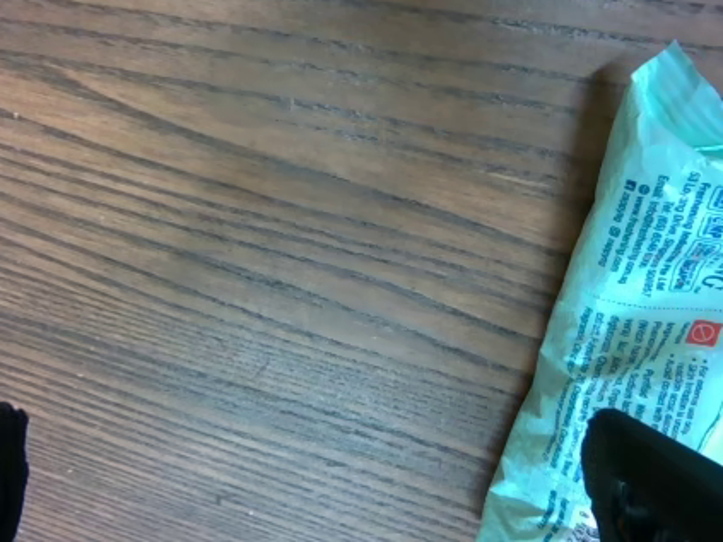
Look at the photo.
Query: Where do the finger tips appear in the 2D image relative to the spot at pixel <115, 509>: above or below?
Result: above
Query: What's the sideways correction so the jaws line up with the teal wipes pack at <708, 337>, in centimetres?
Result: 7.1 centimetres right
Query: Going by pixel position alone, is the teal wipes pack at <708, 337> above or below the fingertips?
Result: above
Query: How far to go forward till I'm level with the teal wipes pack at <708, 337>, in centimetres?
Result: 1.2 centimetres
